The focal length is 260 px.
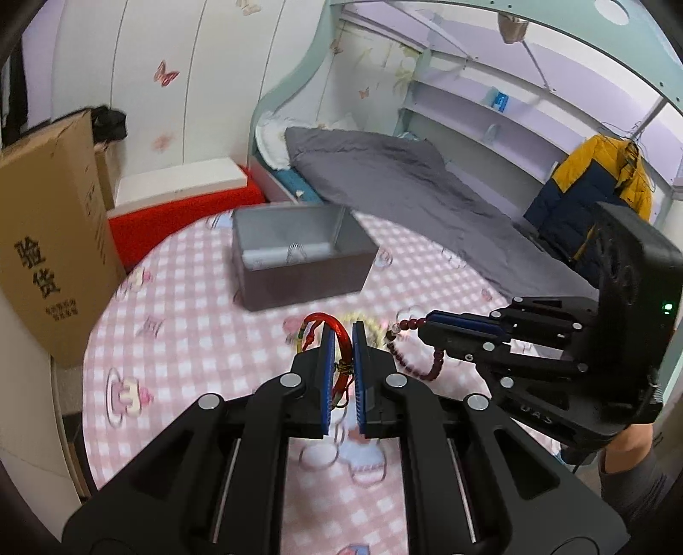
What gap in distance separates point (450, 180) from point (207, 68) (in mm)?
1411

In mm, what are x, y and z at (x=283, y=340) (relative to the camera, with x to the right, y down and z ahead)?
(-58, 73, 241)

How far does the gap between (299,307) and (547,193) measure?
50.97 inches

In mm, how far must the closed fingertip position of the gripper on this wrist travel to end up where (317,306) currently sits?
156

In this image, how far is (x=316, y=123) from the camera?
1445 millimetres

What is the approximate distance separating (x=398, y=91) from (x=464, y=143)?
0.61 metres

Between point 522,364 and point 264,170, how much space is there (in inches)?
51.55

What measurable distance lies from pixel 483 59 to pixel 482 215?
3.731 feet

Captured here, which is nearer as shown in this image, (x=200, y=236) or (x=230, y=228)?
(x=200, y=236)

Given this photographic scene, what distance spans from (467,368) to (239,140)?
4.724 feet

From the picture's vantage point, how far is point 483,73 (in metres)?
1.22

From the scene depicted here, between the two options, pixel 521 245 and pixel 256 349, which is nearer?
pixel 256 349

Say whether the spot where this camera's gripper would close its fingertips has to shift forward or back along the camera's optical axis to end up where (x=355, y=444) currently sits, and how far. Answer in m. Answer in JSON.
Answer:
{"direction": "forward", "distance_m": 0.050}

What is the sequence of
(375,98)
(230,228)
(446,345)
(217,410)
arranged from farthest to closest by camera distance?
(375,98) → (230,228) → (446,345) → (217,410)

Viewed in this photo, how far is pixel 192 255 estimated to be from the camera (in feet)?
0.94

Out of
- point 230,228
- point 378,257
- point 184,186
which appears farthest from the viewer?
point 184,186

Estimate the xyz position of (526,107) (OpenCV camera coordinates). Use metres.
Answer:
(1.091, -0.926, 1.084)

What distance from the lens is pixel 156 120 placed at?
2.851 feet

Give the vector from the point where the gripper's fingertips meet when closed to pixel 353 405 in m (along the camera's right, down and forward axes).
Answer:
(0.009, 0.090, 0.077)

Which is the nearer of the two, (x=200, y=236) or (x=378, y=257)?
(x=200, y=236)

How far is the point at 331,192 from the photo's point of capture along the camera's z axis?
992 mm

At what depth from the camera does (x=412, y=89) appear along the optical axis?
1.62 metres

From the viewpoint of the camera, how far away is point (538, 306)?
0.15 metres

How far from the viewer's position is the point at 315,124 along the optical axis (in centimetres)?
144.7

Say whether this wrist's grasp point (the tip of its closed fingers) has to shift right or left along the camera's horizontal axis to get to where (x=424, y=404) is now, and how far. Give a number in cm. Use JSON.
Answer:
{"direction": "right", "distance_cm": 2.3}

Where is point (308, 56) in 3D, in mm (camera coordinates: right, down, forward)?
(-189, -1102, 1084)

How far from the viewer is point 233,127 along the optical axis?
1165mm
